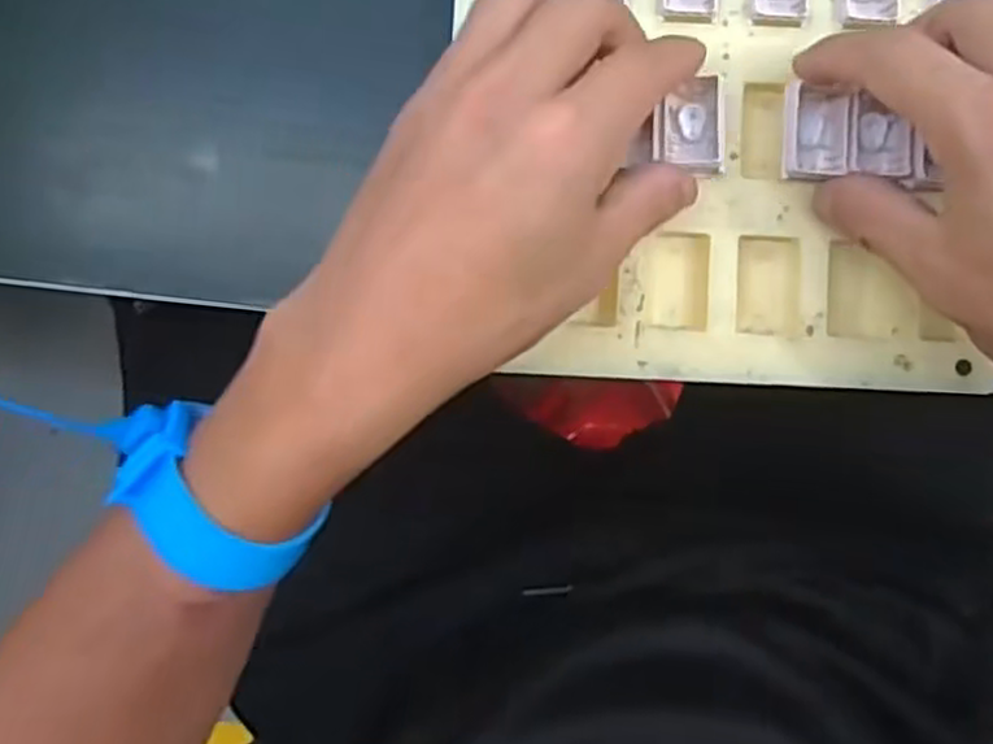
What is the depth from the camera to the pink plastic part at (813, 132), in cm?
30.4
